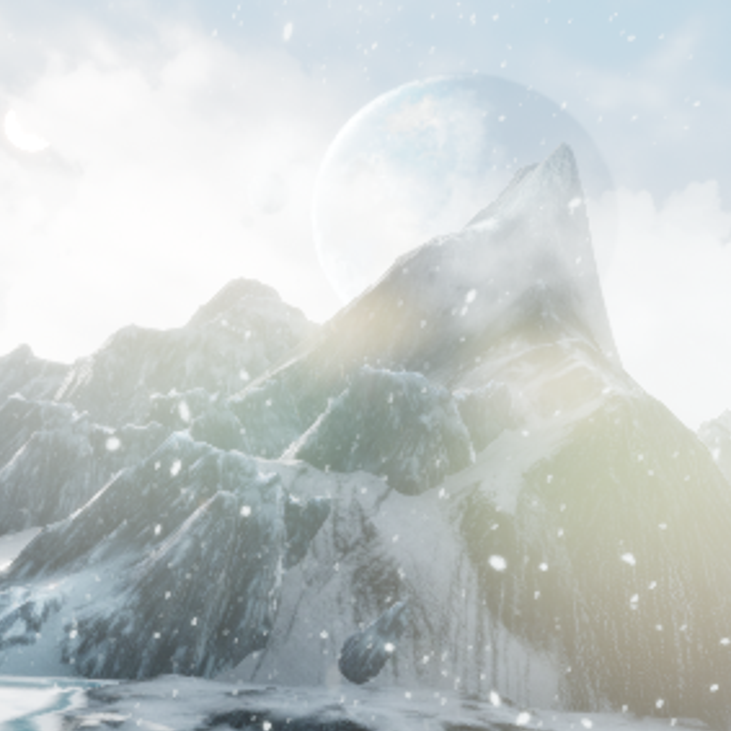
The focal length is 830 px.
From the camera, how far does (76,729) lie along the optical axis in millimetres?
13656

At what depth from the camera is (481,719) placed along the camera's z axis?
16837 mm

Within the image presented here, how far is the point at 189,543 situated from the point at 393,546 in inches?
245

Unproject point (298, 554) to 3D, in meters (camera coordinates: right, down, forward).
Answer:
(-1.84, 5.54, 24.49)

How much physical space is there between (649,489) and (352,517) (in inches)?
384

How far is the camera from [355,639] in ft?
70.1

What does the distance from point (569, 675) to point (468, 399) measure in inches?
506

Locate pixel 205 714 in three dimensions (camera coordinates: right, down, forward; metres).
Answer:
(-2.76, 6.21, 15.11)

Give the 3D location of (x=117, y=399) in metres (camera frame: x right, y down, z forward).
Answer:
(-22.96, 3.31, 80.72)

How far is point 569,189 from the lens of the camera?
57358 mm

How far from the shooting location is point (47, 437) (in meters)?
34.6

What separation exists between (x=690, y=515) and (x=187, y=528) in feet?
51.5

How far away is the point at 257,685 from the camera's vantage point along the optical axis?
64.6 ft

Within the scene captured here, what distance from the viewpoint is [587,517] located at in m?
25.7

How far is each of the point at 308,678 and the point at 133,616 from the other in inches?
173

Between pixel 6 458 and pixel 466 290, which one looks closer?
pixel 6 458

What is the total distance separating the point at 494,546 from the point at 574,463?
191 inches

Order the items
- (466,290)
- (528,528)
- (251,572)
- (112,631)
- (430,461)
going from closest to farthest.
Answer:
(112,631) → (251,572) → (528,528) → (430,461) → (466,290)

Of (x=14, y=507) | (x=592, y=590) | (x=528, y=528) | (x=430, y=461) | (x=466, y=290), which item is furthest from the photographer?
(x=466, y=290)

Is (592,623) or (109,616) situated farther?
(592,623)

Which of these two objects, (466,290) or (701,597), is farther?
(466,290)

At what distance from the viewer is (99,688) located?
17331mm

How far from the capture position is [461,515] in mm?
26254
